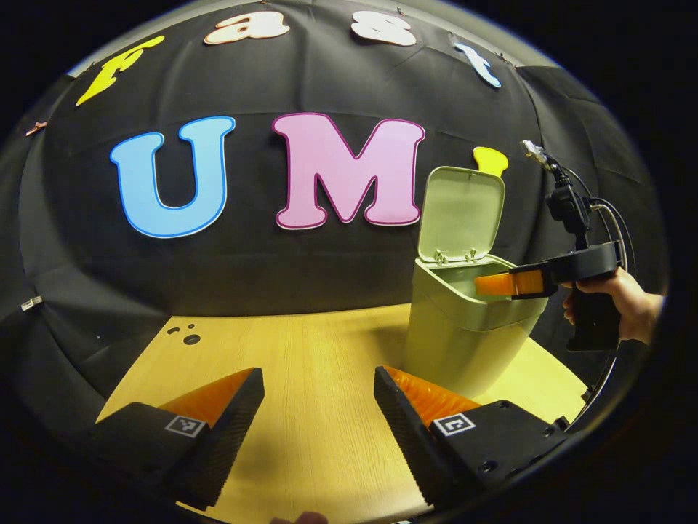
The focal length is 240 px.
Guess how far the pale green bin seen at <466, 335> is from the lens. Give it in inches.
10.9 inches
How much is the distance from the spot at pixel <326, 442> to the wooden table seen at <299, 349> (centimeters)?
27.8 centimeters
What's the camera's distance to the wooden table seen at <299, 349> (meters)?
0.517 meters
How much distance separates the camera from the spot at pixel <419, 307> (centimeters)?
40.0 centimeters
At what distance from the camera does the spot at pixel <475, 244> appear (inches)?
16.8 inches
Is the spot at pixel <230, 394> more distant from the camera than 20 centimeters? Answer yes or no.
no
